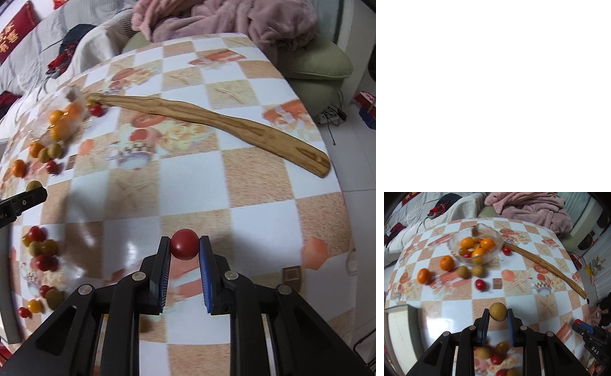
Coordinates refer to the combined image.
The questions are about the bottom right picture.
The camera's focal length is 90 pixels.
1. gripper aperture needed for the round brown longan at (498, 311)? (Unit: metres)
Looks like 0.023 metres.
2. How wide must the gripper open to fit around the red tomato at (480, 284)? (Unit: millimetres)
Approximately 23 millimetres.
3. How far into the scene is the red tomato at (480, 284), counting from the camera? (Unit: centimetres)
15.8 centimetres.
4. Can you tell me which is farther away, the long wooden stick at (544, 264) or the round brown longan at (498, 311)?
The farther one is the long wooden stick.
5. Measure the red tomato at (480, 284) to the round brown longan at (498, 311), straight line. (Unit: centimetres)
Around 7.2 centimetres, point to point.
